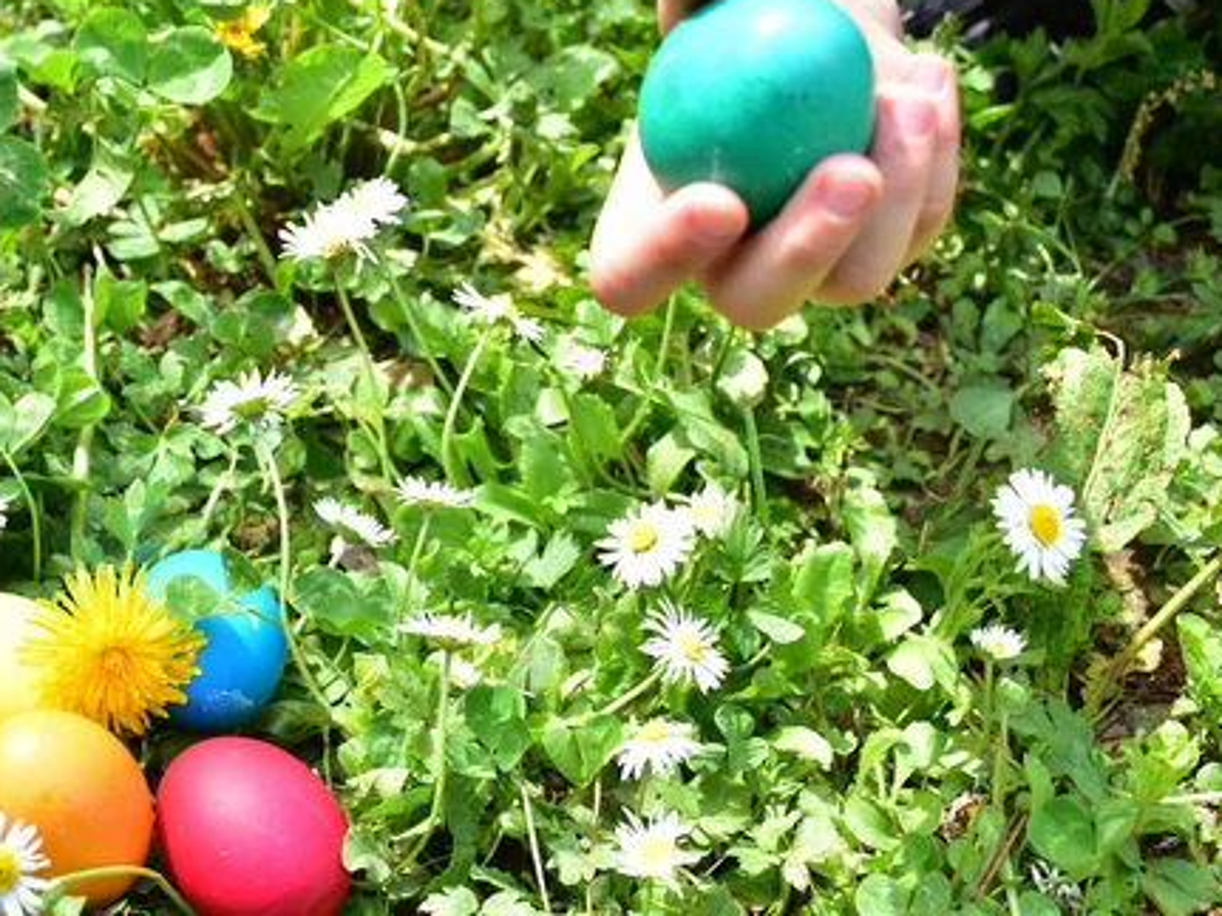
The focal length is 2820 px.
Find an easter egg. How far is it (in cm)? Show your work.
Pixel: (755, 95)
Opposite edges: (645, 157), (860, 38)
Size in pixels = sqrt((860 - 645)^2 + (157 - 38)^2) = 246 px
Physical size: about 5.4 cm
Distance = focal length * physical size / size in pixels = 2820 * 5.4 / 246 = 61.9 cm
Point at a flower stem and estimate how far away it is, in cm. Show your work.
Pixel: (284, 585)
Opposite edges: (265, 449), (327, 721)
Size in pixels = sqrt((327 - 265)^2 + (721 - 449)^2) = 279 px
Physical size: about 6.6 cm
Distance = focal length * physical size / size in pixels = 2820 * 6.6 / 279 = 66.7 cm
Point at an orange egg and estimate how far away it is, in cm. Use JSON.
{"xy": [66, 795], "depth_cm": 60.9}
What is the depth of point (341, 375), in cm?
76.9
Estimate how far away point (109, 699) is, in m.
0.64
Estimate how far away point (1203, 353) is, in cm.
80.9
